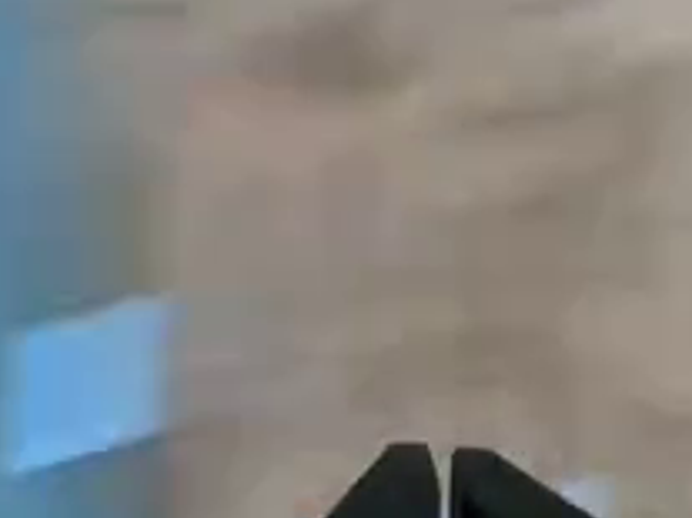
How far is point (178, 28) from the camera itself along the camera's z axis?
0.640 feet

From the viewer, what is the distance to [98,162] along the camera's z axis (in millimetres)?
197

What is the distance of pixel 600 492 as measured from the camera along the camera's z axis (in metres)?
0.21

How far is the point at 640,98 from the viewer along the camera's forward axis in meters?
0.20

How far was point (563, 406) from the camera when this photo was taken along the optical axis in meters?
0.21

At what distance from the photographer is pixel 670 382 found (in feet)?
0.69

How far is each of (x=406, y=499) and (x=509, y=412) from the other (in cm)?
11.9

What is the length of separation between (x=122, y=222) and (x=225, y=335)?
0.03 m

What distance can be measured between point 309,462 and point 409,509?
117 millimetres

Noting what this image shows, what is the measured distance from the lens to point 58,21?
19.5cm

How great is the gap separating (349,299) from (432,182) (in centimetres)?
2.6

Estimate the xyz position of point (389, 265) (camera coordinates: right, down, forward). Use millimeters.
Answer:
(8, 1, 199)

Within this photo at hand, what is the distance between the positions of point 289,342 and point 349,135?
3.9cm

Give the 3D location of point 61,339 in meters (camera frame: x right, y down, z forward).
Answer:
(-0.052, 0.015, 0.199)

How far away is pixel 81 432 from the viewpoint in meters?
0.20

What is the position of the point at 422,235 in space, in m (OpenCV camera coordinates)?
(0.014, -0.004, 0.200)

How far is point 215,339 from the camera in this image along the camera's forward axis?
198 millimetres

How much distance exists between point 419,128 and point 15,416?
92mm
